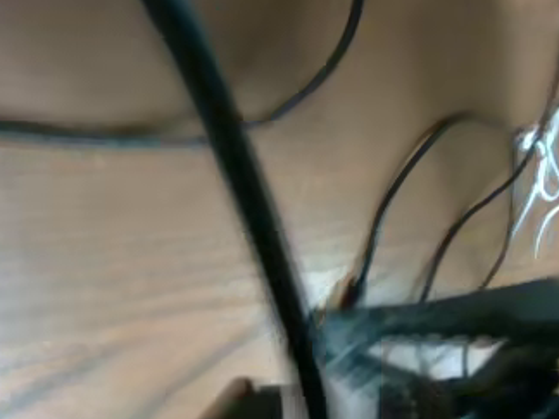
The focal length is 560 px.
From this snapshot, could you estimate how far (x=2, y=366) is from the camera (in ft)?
0.634

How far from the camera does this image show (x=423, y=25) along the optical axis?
0.967 feet

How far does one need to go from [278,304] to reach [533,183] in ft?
1.079

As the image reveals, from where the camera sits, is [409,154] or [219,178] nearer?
[219,178]

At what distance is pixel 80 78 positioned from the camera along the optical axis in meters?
0.178

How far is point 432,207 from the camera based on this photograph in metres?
0.374

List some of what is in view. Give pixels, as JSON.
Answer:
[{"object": "black cable", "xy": [213, 125]}]

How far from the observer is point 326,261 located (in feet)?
1.010

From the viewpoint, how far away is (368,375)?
0.156 meters

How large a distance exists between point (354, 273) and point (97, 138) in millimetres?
188

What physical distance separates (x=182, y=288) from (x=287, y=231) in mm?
62

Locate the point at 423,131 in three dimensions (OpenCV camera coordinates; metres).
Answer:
(0.087, -0.047, 0.333)

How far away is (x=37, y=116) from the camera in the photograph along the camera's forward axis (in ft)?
0.566

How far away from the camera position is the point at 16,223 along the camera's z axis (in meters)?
0.180

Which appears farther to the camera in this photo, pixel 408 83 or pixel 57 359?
pixel 408 83

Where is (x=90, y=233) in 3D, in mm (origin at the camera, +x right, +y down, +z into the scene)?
(-64, 8, 199)

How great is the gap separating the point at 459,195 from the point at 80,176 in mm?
288

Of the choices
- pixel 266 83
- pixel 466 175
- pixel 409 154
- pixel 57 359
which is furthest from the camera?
pixel 466 175
